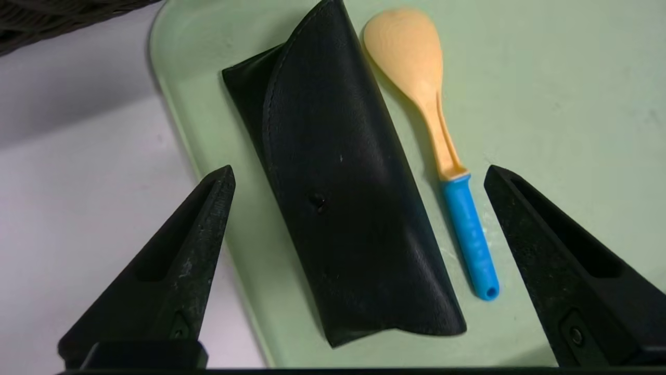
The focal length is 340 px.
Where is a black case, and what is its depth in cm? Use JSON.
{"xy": [304, 90], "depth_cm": 15.4}
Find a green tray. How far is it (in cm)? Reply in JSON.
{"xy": [555, 72], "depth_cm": 20.2}
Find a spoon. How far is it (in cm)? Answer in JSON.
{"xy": [401, 37], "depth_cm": 18.2}
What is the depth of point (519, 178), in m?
0.108
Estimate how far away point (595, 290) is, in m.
0.069
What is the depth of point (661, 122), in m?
0.209
